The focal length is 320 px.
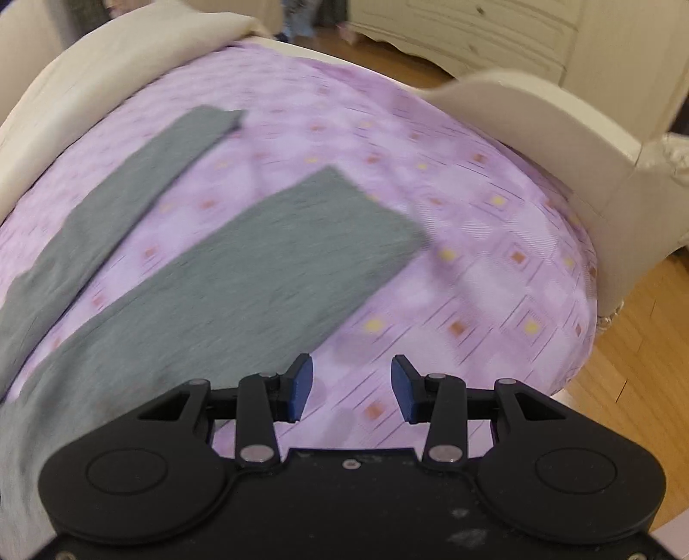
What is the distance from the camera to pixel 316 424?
0.611 ft

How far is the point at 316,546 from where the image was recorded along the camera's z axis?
0.117 ft

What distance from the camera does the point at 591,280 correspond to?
240mm

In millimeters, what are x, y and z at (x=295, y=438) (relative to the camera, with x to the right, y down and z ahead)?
(-35, 93, 182)

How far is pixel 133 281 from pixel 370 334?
0.22 m

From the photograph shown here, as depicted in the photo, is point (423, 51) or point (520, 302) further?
point (423, 51)

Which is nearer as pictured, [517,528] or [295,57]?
[517,528]

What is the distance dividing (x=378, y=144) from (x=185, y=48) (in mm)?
651

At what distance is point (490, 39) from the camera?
0.96 metres

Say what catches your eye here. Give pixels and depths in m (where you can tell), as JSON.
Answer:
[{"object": "cream footboard", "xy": [560, 142]}, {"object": "white cabinet", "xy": [473, 30], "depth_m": 0.991}]

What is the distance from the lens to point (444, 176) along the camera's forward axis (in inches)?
11.08

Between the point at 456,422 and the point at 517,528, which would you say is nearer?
the point at 517,528

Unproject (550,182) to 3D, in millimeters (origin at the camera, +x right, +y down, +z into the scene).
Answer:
(214, -115, 283)

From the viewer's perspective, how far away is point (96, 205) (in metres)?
0.31

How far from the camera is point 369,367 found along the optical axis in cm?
20.2

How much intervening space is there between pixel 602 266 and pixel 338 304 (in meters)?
0.28

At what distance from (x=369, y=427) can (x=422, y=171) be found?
0.748 ft

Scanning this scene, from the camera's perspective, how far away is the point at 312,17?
1.84 m
